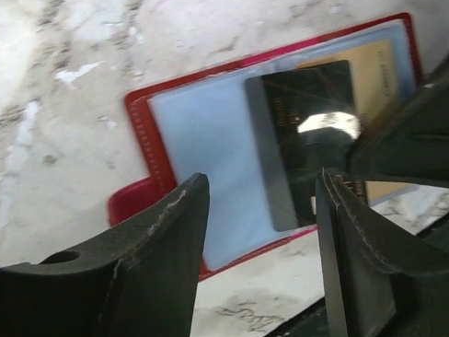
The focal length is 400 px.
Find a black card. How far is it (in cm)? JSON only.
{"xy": [307, 92], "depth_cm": 20.3}
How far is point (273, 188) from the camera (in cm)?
20.9
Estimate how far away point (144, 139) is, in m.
0.188
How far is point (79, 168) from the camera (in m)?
0.183
